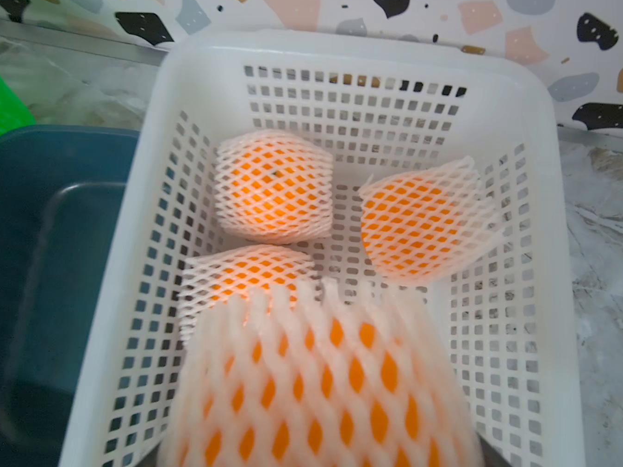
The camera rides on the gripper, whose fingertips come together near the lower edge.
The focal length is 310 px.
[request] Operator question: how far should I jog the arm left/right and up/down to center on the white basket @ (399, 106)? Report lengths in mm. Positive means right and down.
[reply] (+57, -86)
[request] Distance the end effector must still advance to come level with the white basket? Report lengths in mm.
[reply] 208
